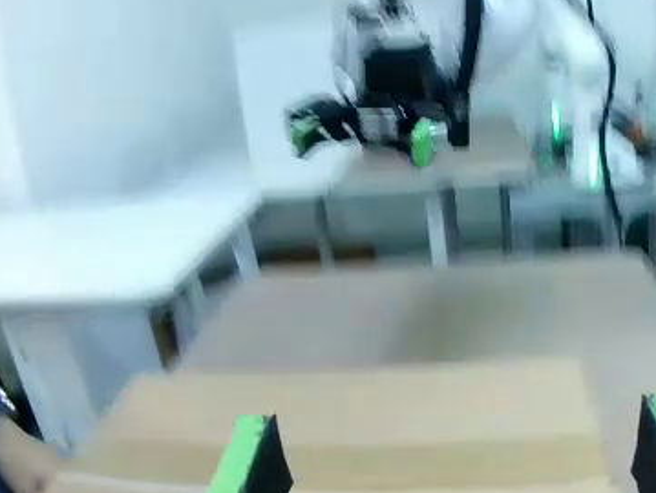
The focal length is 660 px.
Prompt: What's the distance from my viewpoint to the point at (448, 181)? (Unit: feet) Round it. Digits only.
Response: 6

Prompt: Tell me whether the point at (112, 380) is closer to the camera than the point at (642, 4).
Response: yes

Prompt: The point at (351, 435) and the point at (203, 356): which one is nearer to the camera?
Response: point at (351, 435)

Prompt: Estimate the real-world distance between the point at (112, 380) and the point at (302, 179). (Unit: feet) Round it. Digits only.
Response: 3

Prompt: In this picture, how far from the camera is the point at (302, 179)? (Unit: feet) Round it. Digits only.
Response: 6

